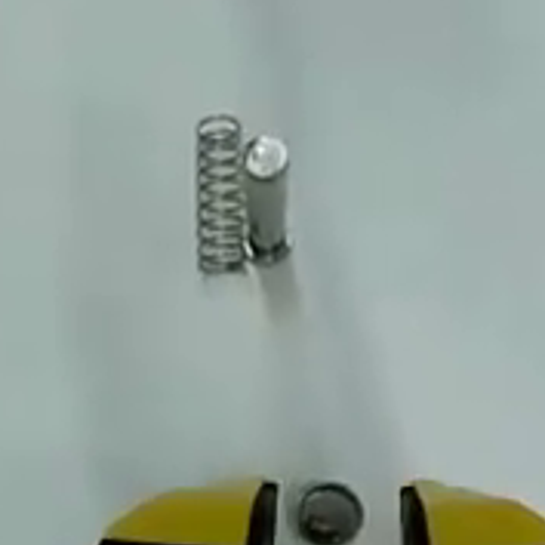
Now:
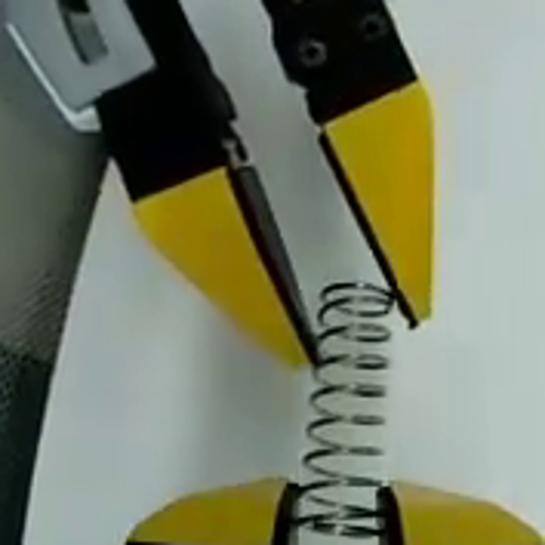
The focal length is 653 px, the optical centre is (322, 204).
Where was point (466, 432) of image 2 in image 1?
out of view
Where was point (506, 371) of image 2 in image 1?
out of view
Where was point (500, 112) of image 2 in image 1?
out of view
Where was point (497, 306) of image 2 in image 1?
out of view
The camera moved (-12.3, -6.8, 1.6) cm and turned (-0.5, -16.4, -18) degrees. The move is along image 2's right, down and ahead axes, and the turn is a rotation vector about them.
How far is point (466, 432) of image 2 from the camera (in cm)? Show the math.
In image 1: out of view, so can't triangulate
Estimated depth ~ 20.7 cm
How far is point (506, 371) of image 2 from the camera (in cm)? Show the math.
In image 1: out of view, so can't triangulate
Estimated depth ~ 21.5 cm
